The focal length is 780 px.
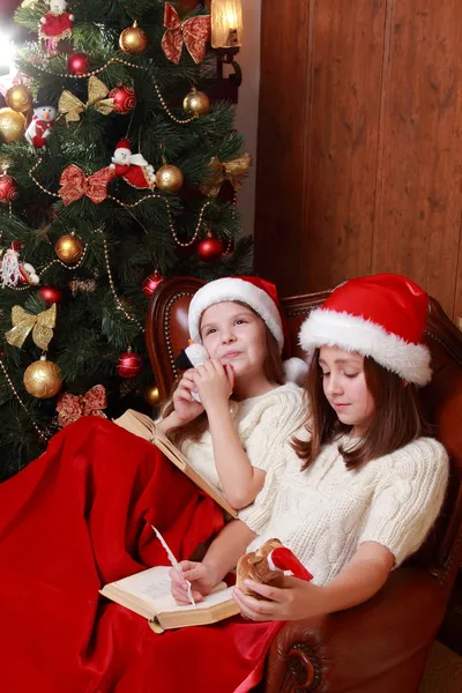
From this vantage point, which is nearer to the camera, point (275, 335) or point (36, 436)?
point (275, 335)

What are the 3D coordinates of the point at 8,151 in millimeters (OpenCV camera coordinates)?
(-673, -589, 2365)

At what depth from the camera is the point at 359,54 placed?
270cm

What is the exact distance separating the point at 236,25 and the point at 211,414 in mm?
1524

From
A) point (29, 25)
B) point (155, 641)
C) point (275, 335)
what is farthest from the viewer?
point (29, 25)

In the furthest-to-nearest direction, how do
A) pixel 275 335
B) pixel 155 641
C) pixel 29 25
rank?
pixel 29 25, pixel 275 335, pixel 155 641

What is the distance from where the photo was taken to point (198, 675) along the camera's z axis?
1.37 m

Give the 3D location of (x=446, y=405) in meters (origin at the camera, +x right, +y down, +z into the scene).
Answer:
(0.44, 0.12, 1.61)

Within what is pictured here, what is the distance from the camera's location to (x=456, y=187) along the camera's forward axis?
234 centimetres

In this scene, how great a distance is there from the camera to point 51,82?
2.35 metres

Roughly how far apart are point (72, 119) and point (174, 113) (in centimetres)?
33

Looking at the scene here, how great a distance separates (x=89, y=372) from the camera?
8.14 ft

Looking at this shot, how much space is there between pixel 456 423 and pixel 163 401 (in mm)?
790

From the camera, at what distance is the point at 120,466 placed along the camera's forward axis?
1.70m

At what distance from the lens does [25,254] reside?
7.82 feet

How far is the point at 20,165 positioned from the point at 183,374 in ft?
2.98

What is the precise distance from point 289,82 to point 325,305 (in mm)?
1762

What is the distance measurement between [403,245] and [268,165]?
35.8 inches

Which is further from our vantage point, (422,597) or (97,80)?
(97,80)

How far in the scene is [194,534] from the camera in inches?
67.5

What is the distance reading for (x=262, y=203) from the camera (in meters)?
3.32

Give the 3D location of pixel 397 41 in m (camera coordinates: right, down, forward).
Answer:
(0.54, -0.99, 2.53)

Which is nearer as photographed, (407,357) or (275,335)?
(407,357)
